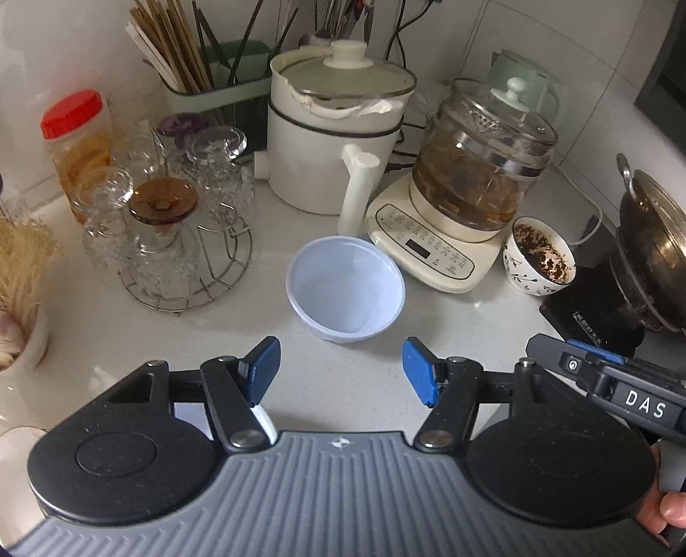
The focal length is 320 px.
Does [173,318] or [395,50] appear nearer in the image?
[173,318]

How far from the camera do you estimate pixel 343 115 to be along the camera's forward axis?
0.304m

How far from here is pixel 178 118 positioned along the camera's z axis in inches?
11.88

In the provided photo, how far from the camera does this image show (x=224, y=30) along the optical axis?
1.196 feet

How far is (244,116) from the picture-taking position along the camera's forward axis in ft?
1.330

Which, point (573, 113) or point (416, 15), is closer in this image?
point (416, 15)

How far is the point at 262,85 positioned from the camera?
0.380 meters

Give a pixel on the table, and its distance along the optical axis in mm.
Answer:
[355,386], 305 mm

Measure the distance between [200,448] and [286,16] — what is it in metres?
0.561

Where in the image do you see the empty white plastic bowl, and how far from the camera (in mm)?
[344,295], 364 mm

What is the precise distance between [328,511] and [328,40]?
20.88 inches

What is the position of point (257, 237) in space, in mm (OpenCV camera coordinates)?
(-105, -40, 390)

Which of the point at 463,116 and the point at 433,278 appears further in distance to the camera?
the point at 433,278

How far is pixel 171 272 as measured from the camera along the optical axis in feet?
0.852

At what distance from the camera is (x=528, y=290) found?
0.394 meters

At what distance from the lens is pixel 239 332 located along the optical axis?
31.5 cm

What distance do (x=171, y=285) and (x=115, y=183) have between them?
0.429ft

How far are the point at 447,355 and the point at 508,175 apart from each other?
21.6 centimetres

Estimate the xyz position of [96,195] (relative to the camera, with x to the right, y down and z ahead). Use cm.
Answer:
(-21.7, -6.5, 21.7)
